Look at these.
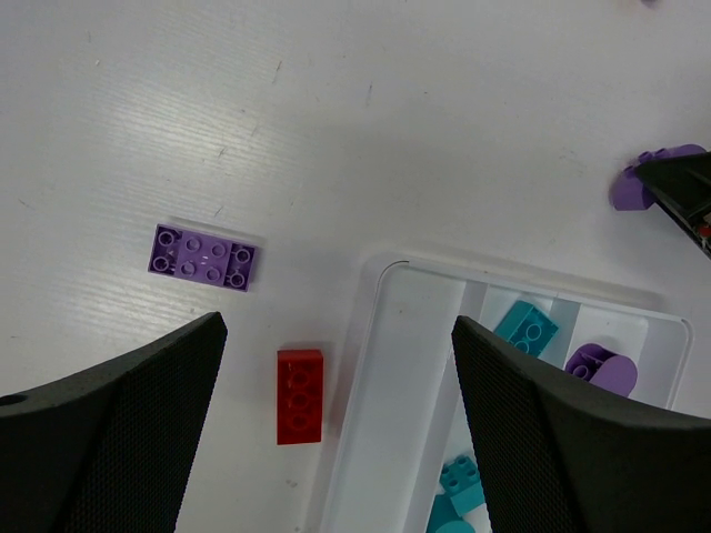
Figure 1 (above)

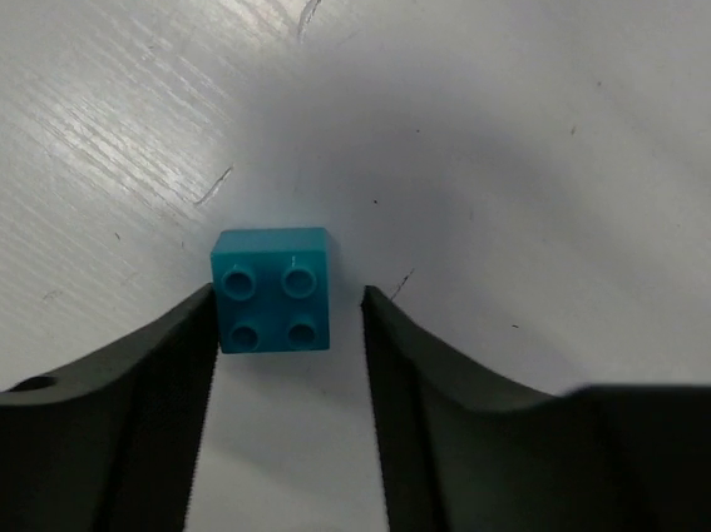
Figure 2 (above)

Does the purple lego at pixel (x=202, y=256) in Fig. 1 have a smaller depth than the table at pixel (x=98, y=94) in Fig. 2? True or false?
false
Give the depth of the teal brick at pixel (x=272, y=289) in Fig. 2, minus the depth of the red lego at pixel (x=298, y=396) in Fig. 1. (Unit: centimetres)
-17.5 cm
